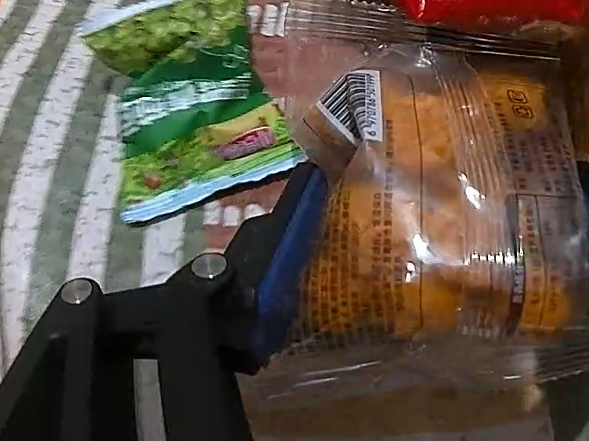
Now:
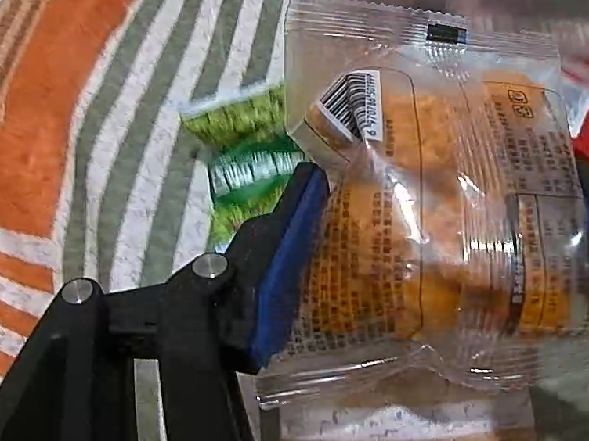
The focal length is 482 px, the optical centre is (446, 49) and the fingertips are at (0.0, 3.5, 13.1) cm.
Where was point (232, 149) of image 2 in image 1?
[144, 73]
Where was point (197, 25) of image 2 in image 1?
out of view
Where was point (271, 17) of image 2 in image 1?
out of view
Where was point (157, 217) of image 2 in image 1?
[58, 170]
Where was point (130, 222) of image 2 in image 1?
[25, 178]
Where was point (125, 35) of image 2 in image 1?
out of view
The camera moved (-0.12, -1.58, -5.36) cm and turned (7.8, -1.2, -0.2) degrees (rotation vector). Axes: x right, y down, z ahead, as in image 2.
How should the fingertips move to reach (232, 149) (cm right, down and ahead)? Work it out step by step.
In image 1: (144, 73)
Lens distortion: too large to triangulate
Depth by eye ≈ 17.4 cm
Right of the camera ≈ -8.5 cm
Down from the camera ≈ 3.9 cm
Offset = (right, down, depth) − fingertips = (-8.5, 3.9, 17.4) − (0.0, 3.5, 13.1) = (-8.5, 0.4, 4.3) cm
Between the fingers? no
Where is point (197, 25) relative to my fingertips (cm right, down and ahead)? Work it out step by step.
In image 1: out of view, so can't triangulate
Depth by eye ≈ 24.0 cm
Right of the camera ≈ -13.7 cm
Down from the camera ≈ -1.3 cm
Offset = (right, down, depth) − fingertips = (-13.7, -1.3, 24.0) − (0.0, 3.5, 13.1) = (-13.7, -4.8, 10.9) cm
Between the fingers? no
